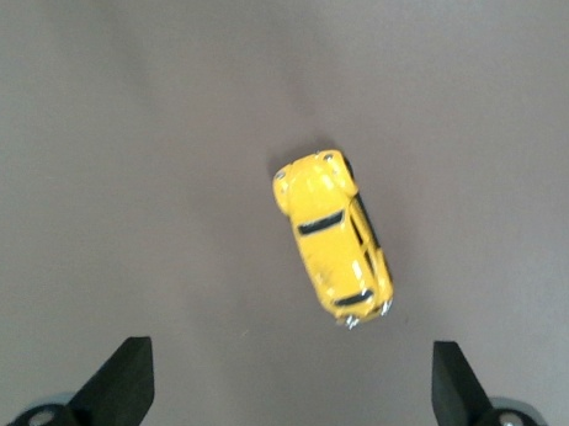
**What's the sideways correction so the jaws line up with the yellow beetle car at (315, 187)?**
0.2 inches right

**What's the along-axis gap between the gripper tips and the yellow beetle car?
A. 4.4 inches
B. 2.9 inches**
A

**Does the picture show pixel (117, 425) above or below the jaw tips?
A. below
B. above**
A

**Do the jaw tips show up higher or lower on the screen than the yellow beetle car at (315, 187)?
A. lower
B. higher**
A

